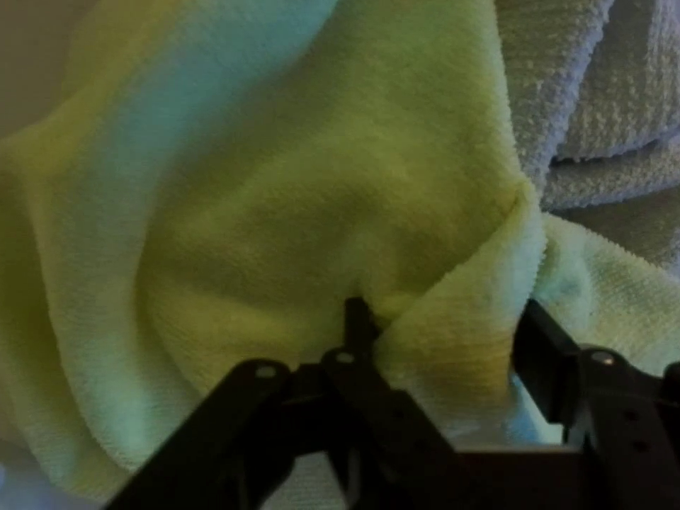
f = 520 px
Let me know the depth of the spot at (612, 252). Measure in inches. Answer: 6.8in.
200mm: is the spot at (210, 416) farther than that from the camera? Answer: No.
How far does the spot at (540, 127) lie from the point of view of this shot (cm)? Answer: 15.1cm.
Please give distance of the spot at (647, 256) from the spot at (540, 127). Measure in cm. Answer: 7.0cm.
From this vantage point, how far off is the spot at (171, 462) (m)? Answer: 0.089m.
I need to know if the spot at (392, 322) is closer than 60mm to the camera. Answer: No.
